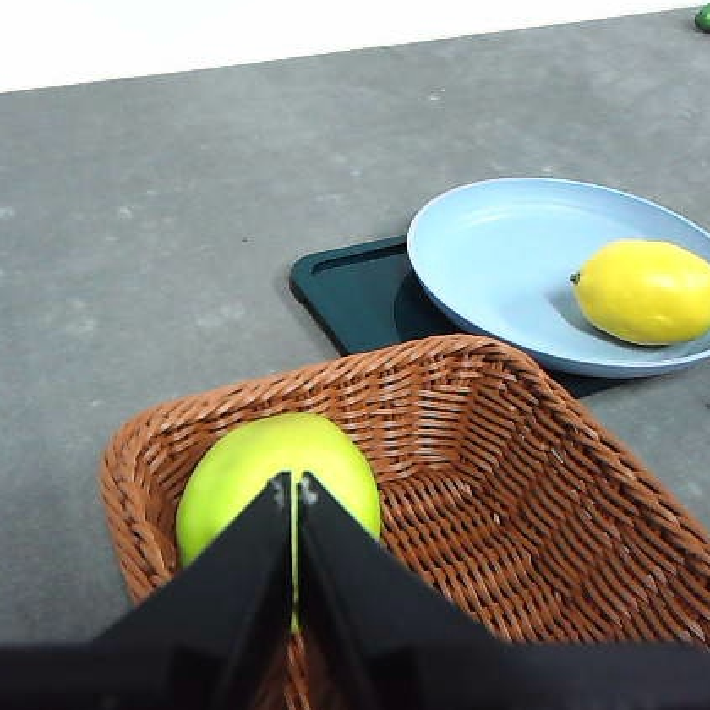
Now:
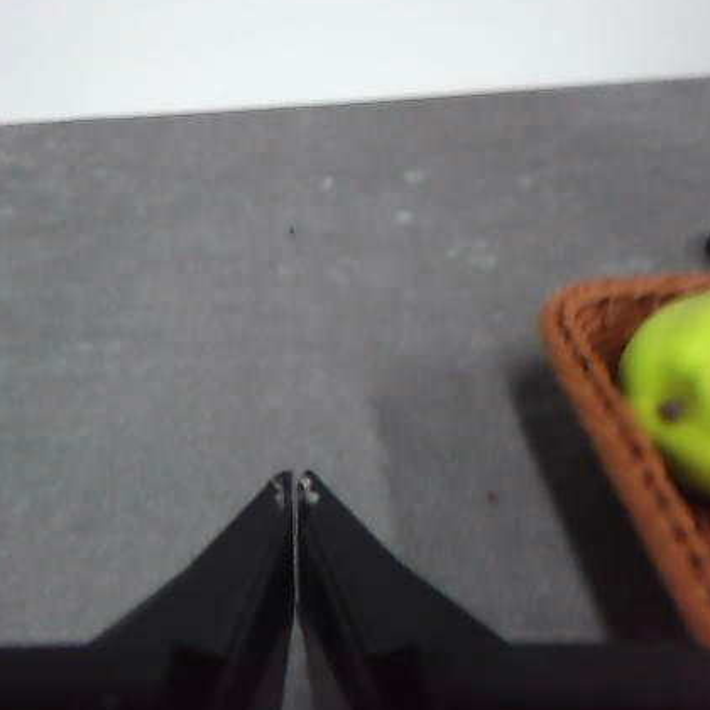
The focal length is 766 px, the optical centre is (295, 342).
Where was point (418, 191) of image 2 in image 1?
[8, 235]
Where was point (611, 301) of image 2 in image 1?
[174, 429]
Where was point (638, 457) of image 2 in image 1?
hidden
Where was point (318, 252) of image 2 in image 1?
out of view
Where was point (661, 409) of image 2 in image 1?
hidden
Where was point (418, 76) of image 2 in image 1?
[3, 70]
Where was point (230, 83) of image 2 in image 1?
out of view
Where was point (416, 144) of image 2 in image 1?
[7, 164]
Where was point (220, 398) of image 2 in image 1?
out of view
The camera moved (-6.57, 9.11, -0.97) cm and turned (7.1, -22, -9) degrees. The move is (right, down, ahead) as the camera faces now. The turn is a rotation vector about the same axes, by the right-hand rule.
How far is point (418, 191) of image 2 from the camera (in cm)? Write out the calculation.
Match in image 1: (8, 235)
Lens distortion: small
Corrected for the turn = (8, 235) rotated by (-7.1, 22, 9) degrees = (326, 317)
Shift in y = 317 - 191 = 126 px
Pixels from centre = 317 - 342 = -25 px
Depth = (focal length · move down - pixels from centre · move ahead) / shift = (766 · 9.11 - (-25) · (-0.97)) / 126 = (6978.26 - 24.25) / 126 = 6954.01 / 126 = 55.2 cm
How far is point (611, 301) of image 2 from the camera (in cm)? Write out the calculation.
Match in image 1: (174, 429)
Lens distortion: small
Corrected for the turn = (174, 429) rotated by (-7.1, 22, 9) degrees = (451, 532)
Shift in y = 532 - 301 = 231 px
Pixels from centre = 532 - 342 = 190 px
Depth = (focal length · move down - pixels from centre · move ahead) / shift = (766 · 9.11 - 190 · (-0.97)) / 231 = (6978.26 - (-184.3)) / 231 = 7162.56 / 231 = 31.0 cm
